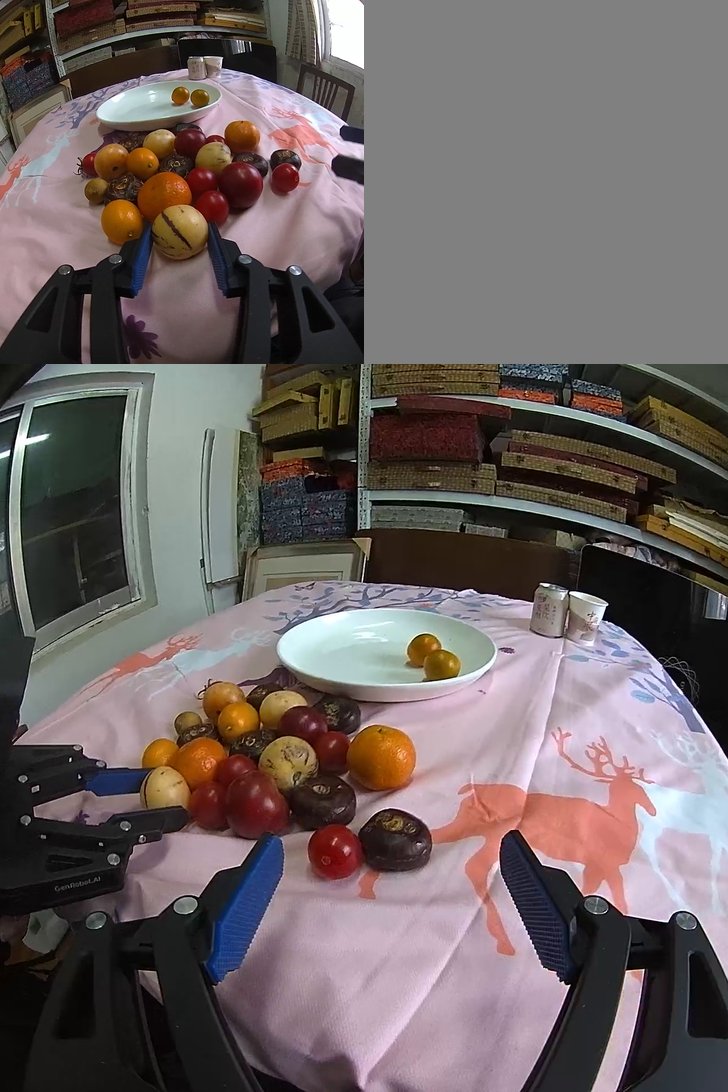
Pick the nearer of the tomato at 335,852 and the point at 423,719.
tomato at 335,852
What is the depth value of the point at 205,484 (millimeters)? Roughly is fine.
1187
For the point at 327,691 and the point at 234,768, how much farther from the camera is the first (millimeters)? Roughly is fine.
104
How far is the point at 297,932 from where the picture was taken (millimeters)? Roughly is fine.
134
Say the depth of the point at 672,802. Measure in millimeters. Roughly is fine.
193
